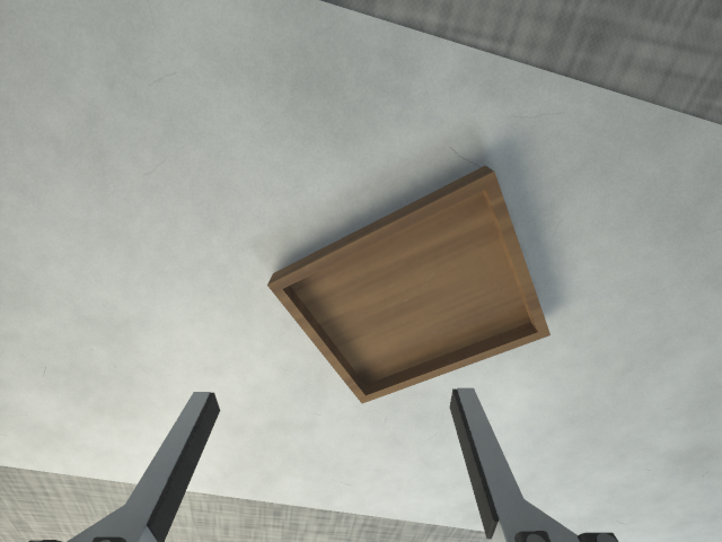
Question: What's the z-distance of the tray at (417, 290) from the camera? I need it in inches. Round it. Just the number.
Answer: 6

Question: Range to pixel (426, 482)? I need it in inches. Round it. Just the number.
Answer: 9

Question: Can you tell how far pixel (525, 166) is from the camera? I need it in inches. Round it. Just the number.
Answer: 5

Question: What's the depth to pixel (390, 162)? I need it in inches. Round it. Just the number.
Answer: 5

Question: Please report the distance between the lens and pixel (385, 416). I need it in inches. Round it. Just the number.
Answer: 8

Question: Of pixel (434, 70) and pixel (105, 238), which sits deeper in the scene?
Answer: pixel (105, 238)

Question: What's the distance to pixel (109, 226) from the camera position? I need it in inches. Round it. Just the number.
Answer: 6

